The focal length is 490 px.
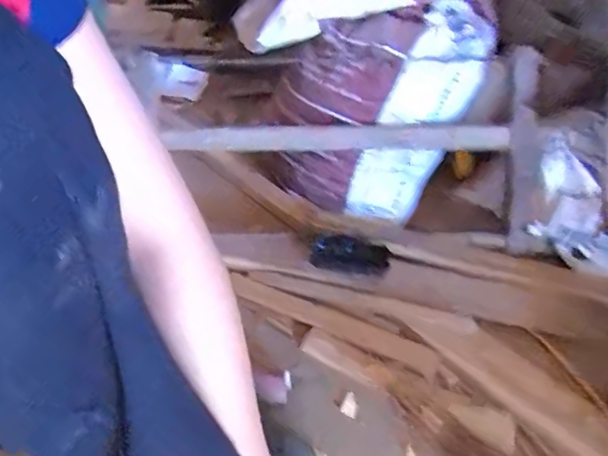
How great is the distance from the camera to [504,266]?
0.72 metres

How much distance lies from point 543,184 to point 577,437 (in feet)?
1.20

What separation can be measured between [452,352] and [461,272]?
0.15 metres

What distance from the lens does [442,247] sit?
0.75 metres

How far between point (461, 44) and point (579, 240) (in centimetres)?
32.9

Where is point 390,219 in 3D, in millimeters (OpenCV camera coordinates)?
(141, -14, 805)

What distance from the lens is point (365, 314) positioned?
673 mm

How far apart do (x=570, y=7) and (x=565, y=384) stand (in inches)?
23.00

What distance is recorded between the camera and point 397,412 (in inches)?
22.14

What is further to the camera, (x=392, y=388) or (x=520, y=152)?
(x=520, y=152)

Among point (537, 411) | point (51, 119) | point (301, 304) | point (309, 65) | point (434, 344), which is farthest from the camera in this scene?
point (309, 65)

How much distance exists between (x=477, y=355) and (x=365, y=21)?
0.49 metres

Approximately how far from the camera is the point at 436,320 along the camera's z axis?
648 millimetres

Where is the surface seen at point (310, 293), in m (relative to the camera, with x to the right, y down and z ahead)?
(0.009, 0.095, 0.702)

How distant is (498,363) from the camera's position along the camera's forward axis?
0.60 metres

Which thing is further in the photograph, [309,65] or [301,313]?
[309,65]

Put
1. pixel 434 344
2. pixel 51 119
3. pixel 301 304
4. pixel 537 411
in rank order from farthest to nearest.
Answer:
1. pixel 301 304
2. pixel 434 344
3. pixel 537 411
4. pixel 51 119

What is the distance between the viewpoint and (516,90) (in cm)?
73.1

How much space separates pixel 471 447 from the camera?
51.9 centimetres

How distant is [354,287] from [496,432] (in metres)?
0.25

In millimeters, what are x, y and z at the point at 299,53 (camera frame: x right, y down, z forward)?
(-8, -283, 791)

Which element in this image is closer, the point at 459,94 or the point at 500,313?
the point at 500,313

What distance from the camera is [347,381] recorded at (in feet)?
1.98
